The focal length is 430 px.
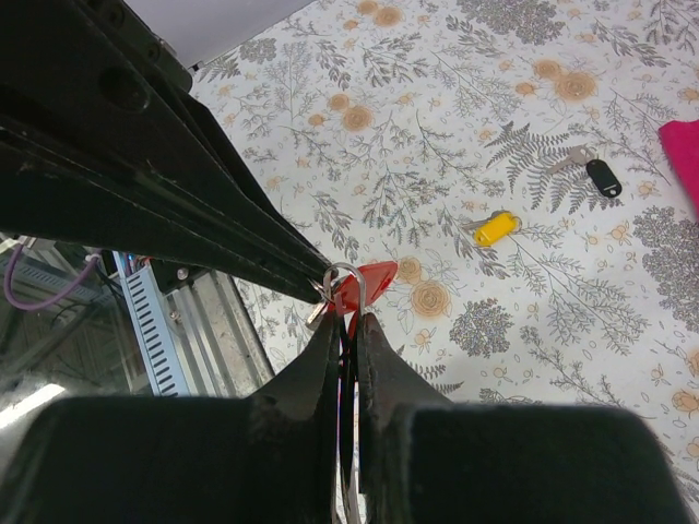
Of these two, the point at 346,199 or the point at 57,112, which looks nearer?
the point at 57,112

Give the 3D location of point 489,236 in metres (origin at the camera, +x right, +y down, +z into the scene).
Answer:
(0.145, -0.032, 0.453)

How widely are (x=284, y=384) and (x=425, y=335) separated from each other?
1.195 feet

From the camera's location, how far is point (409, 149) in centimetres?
52.0

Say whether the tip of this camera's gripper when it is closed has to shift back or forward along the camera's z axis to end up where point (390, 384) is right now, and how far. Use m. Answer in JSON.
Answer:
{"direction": "back", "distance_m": 0.066}

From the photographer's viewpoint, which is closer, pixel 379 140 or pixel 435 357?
pixel 435 357

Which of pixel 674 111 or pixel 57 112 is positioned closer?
pixel 57 112

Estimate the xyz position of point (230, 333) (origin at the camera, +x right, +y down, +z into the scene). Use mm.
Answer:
(-138, 75, 481)

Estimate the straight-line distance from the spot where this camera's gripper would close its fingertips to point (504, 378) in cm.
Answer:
30.5

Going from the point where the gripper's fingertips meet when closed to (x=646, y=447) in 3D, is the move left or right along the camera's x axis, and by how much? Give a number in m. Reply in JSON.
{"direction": "right", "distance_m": 0.023}

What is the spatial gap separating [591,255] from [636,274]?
0.043 meters

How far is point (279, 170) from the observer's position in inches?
21.67

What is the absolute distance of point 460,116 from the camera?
521 millimetres

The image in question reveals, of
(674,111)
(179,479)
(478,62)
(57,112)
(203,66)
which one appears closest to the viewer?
(179,479)

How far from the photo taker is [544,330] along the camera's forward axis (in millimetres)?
412

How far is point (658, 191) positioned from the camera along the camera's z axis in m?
0.436

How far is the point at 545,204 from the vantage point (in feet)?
1.501

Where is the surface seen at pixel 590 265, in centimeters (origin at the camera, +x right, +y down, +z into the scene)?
(23.7, -0.1, 42.4)

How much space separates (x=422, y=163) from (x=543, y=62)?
0.201 meters

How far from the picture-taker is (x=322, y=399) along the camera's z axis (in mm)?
76

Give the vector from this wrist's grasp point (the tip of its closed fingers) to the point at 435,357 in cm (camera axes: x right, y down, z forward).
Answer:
(8.2, 7.1, 27.5)

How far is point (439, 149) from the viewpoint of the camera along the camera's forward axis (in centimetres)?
51.1

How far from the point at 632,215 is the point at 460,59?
0.947 feet

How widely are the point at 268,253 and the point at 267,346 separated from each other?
36.3 cm

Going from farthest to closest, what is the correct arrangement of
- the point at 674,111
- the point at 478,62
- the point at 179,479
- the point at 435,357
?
1. the point at 478,62
2. the point at 674,111
3. the point at 435,357
4. the point at 179,479

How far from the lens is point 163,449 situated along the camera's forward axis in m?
0.032

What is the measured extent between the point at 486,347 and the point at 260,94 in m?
0.459
